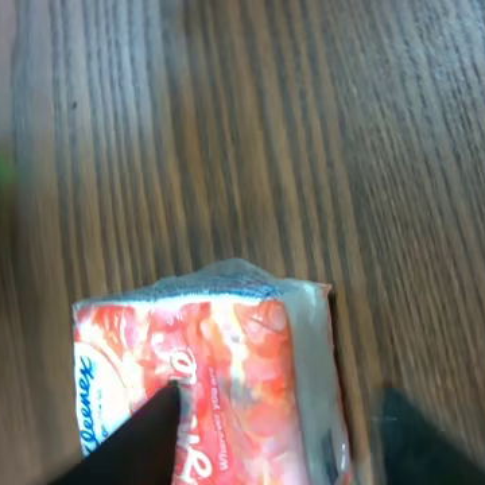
Is the packet @ (222, 330) on the gripper's right or left side?
Answer: left
i need the depth for the packet @ (222, 330)
Answer: 9.3 centimeters
In the picture from the camera on the wrist, what's the up/down difference between the packet @ (222, 330) and the gripper's direction line?
Answer: up: 1.5 centimeters
